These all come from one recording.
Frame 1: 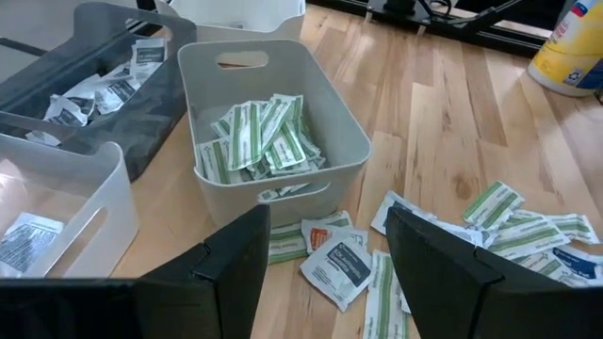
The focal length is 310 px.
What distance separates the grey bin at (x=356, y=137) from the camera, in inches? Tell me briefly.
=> 10.3 inches.
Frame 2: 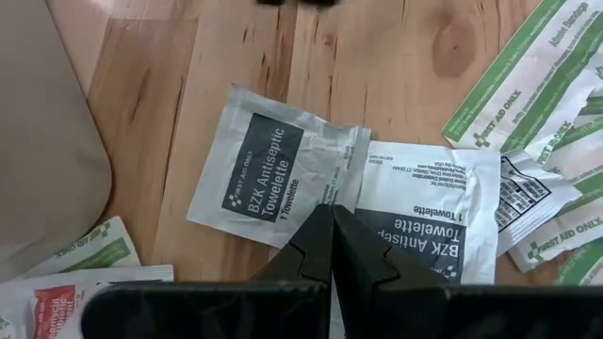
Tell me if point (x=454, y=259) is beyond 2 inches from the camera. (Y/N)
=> Y.
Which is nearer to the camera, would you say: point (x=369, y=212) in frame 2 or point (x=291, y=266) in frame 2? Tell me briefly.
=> Should be point (x=291, y=266) in frame 2.
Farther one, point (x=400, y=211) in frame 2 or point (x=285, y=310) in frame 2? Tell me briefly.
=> Point (x=400, y=211) in frame 2, it's more distant.
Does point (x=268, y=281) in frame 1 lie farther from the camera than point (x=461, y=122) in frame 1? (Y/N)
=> N.
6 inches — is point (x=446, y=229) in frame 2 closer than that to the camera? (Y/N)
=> Y.
